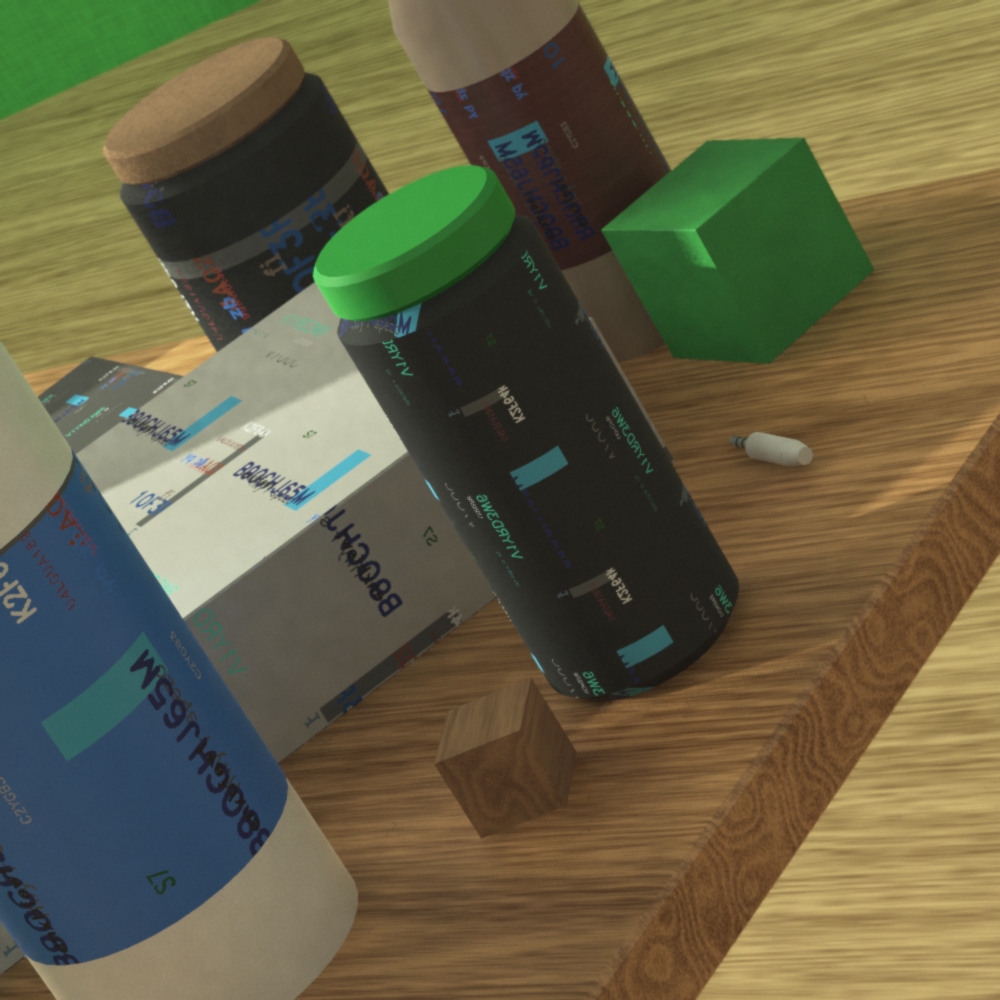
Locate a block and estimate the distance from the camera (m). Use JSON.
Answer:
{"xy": [739, 250], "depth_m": 1.148}

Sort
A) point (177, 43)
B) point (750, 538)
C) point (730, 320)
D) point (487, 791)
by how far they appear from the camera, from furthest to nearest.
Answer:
point (177, 43) > point (730, 320) > point (750, 538) > point (487, 791)

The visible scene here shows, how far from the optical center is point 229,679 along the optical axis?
1.077 meters

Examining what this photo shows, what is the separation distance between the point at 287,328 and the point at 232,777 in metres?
0.328

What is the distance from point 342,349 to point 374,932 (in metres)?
0.289

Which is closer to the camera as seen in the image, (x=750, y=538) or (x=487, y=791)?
(x=487, y=791)

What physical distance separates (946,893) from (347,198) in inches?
39.24

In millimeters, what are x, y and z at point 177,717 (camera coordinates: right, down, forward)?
(-86, 58, 936)

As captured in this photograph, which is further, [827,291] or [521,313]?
[827,291]

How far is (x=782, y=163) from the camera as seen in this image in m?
1.155

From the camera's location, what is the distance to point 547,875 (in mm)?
945

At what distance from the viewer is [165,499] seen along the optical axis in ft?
3.816

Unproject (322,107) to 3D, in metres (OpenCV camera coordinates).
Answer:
(-0.066, -0.146, 1.300)

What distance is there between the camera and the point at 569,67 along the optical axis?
3.878ft

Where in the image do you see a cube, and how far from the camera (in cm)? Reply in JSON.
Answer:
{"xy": [506, 758], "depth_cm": 96.8}

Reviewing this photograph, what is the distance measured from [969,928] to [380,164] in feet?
6.753

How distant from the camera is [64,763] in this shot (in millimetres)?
919

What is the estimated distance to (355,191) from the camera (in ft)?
4.279

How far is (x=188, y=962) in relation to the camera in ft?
3.101
